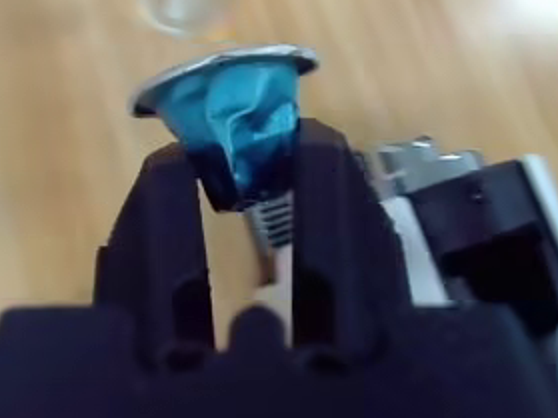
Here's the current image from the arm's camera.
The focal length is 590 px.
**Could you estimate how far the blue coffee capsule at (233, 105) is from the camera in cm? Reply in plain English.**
The camera sees the blue coffee capsule at (233, 105) at a depth of 10.5 centimetres.

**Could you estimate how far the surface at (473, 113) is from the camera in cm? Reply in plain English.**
The camera sees the surface at (473, 113) at a depth of 47.3 centimetres.

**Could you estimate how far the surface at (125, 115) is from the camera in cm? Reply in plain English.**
The camera sees the surface at (125, 115) at a depth of 41.2 centimetres.

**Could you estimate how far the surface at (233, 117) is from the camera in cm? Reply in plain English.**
The camera sees the surface at (233, 117) at a depth of 10.5 centimetres.

